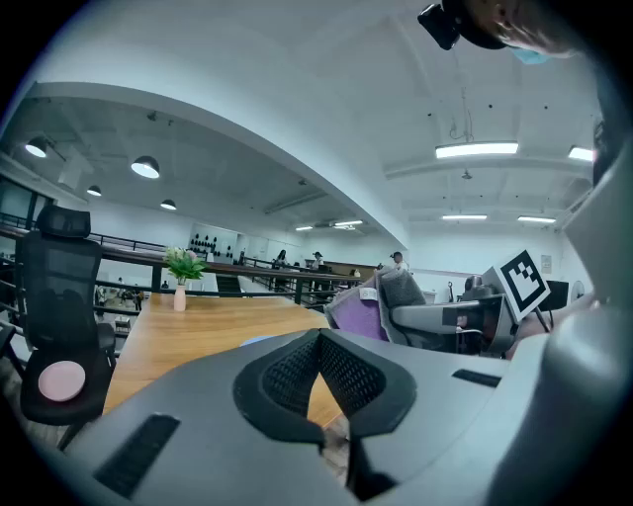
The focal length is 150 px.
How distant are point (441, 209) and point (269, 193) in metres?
5.334

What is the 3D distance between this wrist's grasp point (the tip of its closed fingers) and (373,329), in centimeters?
10.3

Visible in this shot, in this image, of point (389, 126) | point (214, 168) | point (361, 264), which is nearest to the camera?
point (389, 126)

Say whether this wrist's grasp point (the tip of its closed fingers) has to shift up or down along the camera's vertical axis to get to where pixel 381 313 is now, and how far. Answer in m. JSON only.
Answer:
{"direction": "down", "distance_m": 0.023}

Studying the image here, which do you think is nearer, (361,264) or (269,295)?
(269,295)

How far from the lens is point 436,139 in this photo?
67.10 inches

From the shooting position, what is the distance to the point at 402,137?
193.4 cm

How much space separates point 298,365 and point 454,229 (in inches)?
237.91

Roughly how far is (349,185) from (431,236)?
4.075m

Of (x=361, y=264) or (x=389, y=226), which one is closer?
(x=389, y=226)

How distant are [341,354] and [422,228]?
5890 millimetres

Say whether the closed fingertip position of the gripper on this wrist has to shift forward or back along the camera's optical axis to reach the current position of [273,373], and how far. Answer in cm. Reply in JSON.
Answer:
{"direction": "back", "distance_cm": 5.0}

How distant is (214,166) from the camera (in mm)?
3078

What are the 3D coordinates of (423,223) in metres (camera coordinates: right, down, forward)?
(3.799, -1.080, 4.534)

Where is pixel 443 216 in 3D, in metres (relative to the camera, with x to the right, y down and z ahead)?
(3.846, -1.133, 3.620)

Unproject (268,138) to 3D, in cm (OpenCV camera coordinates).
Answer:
(-45.0, -110.5, 117.9)

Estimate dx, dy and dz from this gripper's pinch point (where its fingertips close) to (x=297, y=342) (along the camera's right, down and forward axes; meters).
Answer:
(-0.020, 0.002, -0.024)

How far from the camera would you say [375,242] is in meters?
5.205

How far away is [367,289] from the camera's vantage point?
0.651 feet

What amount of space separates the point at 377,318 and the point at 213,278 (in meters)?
4.647

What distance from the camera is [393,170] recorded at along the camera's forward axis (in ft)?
9.151

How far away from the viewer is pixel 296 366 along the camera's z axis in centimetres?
7.5

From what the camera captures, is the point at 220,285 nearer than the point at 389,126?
No

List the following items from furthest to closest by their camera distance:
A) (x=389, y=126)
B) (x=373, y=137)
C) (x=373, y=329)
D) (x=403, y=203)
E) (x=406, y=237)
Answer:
(x=406, y=237)
(x=403, y=203)
(x=373, y=137)
(x=389, y=126)
(x=373, y=329)

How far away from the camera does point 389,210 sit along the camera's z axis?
11.211 ft

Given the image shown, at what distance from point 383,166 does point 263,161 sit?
2657 millimetres

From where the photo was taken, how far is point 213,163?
2953mm
